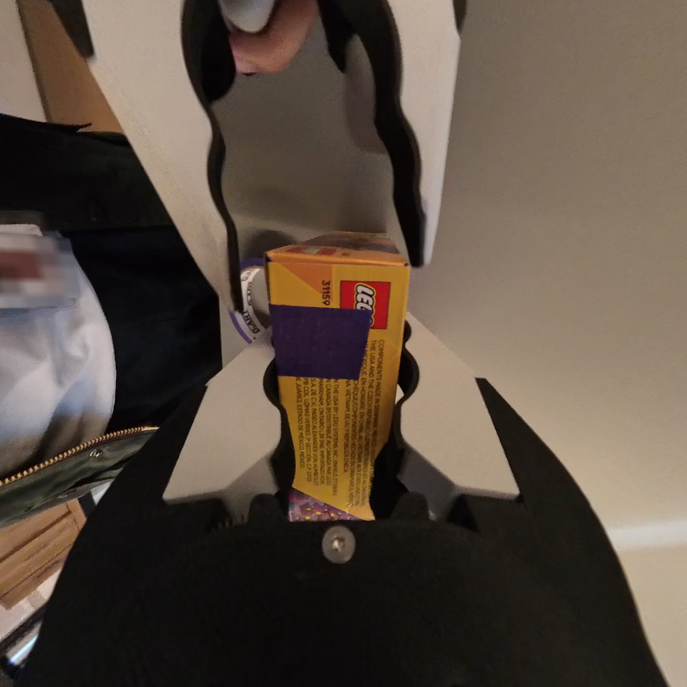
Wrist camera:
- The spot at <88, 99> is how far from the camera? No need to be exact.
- 44 inches.
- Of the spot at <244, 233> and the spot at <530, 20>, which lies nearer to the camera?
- The spot at <530, 20>.
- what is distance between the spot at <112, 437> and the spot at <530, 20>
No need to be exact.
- 18 inches.
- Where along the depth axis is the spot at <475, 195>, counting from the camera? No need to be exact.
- 8 inches.
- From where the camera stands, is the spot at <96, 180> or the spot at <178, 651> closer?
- The spot at <178, 651>.
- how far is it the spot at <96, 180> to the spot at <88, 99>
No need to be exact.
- 55 inches.
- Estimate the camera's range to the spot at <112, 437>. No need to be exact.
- 12 inches.
